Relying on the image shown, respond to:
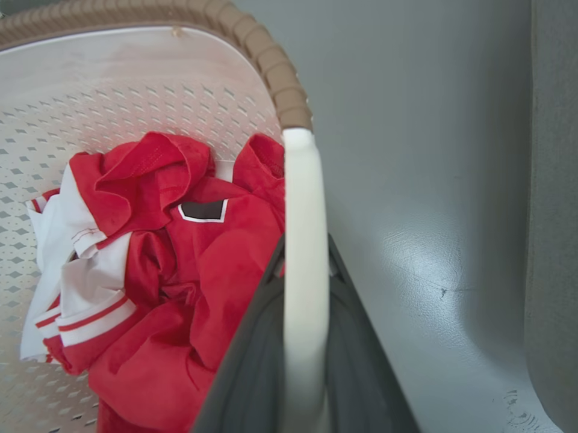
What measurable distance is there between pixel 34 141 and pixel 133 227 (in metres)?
0.102

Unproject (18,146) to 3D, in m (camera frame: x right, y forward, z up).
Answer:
(-0.203, 0.216, 0.053)

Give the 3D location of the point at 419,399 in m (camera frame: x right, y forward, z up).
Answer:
(0.088, 0.193, -0.122)

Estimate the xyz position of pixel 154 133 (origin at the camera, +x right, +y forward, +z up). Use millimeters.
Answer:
(-91, 198, 56)

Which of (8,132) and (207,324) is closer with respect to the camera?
(207,324)

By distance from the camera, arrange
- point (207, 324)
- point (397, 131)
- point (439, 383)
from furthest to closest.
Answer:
point (397, 131) → point (439, 383) → point (207, 324)

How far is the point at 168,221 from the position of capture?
0.712ft

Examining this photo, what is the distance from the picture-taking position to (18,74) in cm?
16.4

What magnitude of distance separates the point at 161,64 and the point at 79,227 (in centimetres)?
14.2

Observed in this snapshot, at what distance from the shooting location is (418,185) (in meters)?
0.210

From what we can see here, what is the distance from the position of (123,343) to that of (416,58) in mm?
286

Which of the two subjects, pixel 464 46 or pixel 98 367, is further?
pixel 464 46

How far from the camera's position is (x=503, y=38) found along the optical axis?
0.677 ft

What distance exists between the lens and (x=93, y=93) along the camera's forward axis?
0.179 meters

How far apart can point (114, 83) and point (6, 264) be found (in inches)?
7.28

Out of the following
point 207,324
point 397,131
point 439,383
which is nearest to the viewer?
point 207,324

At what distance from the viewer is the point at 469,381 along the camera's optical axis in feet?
0.607

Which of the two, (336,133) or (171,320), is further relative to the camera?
(336,133)

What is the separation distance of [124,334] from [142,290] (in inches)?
1.38

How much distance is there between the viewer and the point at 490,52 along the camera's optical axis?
0.683 ft

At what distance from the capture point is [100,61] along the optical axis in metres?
0.151

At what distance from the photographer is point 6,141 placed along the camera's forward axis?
0.686ft

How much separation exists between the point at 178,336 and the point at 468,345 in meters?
0.186
